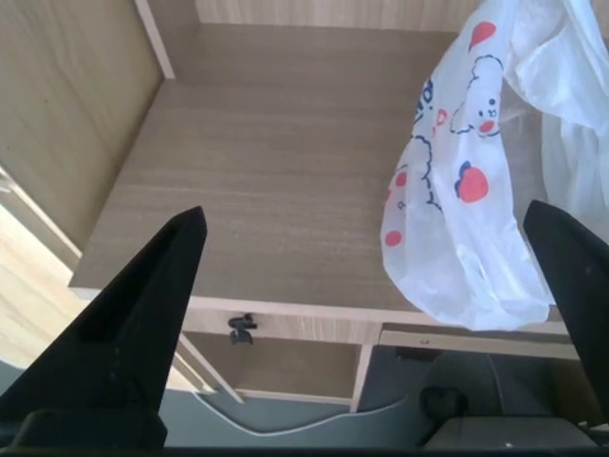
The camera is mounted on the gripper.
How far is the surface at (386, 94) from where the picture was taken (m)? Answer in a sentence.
The surface at (386, 94) sits 0.584m from the camera.
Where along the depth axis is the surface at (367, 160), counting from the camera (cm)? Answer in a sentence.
The range from the camera to the surface at (367, 160) is 51.5cm.
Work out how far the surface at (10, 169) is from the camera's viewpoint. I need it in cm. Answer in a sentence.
The surface at (10, 169) lies at roughly 39.0cm from the camera.
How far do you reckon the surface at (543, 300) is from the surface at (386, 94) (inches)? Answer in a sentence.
The segment joining the surface at (543, 300) and the surface at (386, 94) has a length of 14.7in.
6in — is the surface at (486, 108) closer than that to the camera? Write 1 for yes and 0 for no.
0
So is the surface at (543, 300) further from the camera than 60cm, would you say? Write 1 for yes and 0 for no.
0
